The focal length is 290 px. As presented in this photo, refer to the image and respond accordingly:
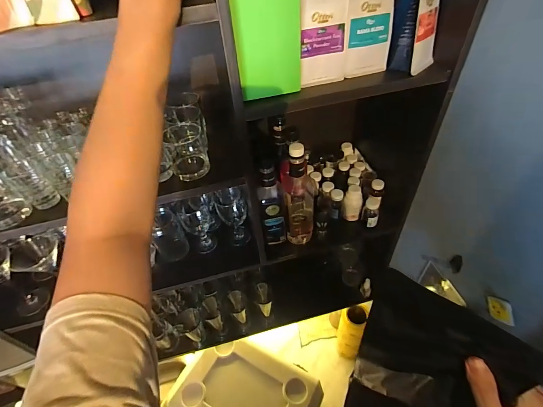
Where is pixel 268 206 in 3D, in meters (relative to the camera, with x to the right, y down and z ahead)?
(-0.007, 0.007, 0.618)

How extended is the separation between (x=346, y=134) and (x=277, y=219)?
1.278 ft

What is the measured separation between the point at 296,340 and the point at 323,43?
47.46 inches

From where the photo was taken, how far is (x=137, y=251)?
0.932 ft

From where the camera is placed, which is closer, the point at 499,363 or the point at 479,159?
the point at 499,363

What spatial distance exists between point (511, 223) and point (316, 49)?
1.408 ft

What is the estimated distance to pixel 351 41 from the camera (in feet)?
1.504

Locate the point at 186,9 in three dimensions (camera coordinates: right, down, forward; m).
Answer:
(-0.103, -0.234, 0.345)

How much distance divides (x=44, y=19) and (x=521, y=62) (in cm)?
66.8

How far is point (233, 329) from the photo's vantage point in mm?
967

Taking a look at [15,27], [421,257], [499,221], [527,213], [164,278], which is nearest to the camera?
[15,27]

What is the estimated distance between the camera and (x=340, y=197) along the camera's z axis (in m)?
0.727

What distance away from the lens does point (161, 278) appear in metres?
0.917

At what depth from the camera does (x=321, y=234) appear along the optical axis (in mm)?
740

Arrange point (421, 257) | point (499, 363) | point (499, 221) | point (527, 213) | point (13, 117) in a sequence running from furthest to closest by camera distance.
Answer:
point (421, 257) → point (13, 117) → point (499, 221) → point (527, 213) → point (499, 363)

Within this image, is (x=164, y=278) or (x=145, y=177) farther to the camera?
(x=164, y=278)

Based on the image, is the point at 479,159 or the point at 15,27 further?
the point at 479,159

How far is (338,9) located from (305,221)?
471 millimetres

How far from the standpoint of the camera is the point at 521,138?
0.441 meters

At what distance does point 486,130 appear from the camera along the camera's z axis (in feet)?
1.706

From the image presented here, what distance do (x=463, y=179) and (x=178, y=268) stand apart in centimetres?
83.3

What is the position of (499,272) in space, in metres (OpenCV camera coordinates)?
(0.413, 0.125, 0.518)

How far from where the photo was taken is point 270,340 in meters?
1.297
